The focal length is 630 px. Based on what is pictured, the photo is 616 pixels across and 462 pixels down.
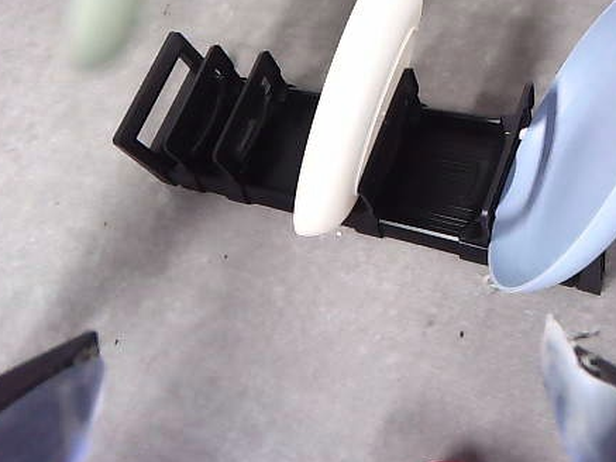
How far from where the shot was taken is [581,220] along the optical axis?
32.3 centimetres

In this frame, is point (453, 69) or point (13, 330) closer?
point (453, 69)

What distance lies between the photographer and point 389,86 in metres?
0.394

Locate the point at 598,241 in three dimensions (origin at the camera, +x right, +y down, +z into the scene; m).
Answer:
(0.140, 0.005, 0.303)

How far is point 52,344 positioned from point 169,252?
136 millimetres

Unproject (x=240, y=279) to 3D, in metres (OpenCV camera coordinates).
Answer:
(-0.058, 0.041, 0.543)

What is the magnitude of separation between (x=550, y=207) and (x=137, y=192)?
388 millimetres

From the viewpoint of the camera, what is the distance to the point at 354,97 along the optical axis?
349 mm

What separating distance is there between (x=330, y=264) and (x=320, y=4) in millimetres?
281

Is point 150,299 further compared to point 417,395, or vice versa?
point 150,299

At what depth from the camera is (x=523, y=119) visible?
460 millimetres

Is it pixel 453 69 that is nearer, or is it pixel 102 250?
pixel 453 69

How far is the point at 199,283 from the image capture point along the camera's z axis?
1.826 feet

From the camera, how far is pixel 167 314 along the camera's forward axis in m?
0.556

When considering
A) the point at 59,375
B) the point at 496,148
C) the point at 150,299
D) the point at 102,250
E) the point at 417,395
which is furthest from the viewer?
the point at 102,250

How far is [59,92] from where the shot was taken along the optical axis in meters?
0.733

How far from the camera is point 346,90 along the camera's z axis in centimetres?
34.5

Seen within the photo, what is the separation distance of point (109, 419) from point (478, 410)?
0.990ft

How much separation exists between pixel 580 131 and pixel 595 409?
1.234ft

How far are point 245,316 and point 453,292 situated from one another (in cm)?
17.1

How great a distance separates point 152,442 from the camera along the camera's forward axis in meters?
0.513

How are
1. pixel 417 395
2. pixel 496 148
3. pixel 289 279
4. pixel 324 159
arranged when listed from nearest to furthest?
pixel 324 159 < pixel 417 395 < pixel 496 148 < pixel 289 279

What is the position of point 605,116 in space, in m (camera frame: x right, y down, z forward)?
(0.188, -0.073, 0.397)
